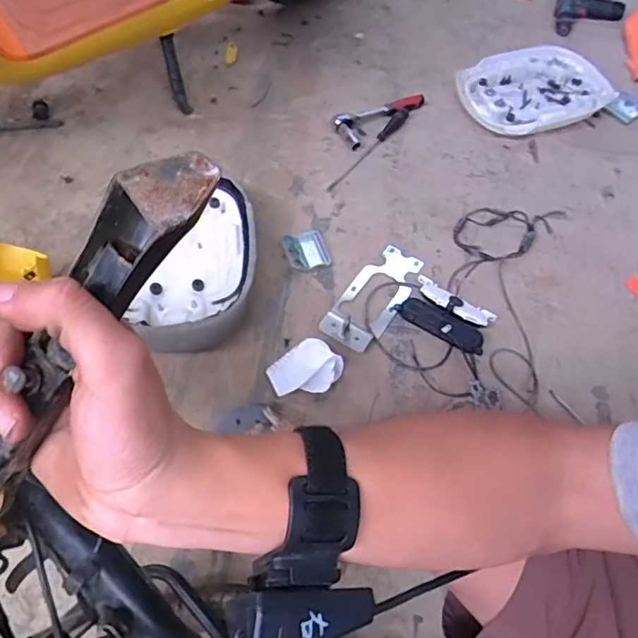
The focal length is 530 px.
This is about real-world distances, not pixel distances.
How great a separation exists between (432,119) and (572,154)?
347 millimetres

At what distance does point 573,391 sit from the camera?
0.92 metres

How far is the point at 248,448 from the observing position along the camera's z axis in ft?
0.81

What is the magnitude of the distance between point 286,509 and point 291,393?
2.027ft

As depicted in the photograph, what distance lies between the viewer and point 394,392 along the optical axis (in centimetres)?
88.4

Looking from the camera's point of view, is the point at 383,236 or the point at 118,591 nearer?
the point at 118,591

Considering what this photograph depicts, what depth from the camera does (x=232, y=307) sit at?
82.7 centimetres

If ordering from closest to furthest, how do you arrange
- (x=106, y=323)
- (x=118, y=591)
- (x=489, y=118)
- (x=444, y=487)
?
(x=106, y=323) < (x=444, y=487) < (x=118, y=591) < (x=489, y=118)

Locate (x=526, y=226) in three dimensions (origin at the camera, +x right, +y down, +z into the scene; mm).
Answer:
(436, -195, 1118)

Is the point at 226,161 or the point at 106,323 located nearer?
the point at 106,323

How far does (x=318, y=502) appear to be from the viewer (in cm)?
24.9

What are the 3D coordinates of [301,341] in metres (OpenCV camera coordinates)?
(-0.031, 0.039, 0.913)

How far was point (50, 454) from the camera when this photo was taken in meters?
0.24

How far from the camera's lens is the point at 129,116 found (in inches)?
46.34

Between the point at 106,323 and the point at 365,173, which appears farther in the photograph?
the point at 365,173

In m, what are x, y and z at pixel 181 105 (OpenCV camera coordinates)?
(-0.318, -0.495, 1.233)

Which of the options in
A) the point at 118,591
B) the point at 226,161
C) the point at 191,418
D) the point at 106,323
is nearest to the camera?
the point at 106,323

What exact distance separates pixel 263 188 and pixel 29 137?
1.712 feet

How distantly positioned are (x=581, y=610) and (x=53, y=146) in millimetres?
1229

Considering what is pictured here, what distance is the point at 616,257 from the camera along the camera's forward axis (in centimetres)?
110.3

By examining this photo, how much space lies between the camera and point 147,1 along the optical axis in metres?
1.10

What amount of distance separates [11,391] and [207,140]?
3.501 feet

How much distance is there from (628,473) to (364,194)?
916 mm
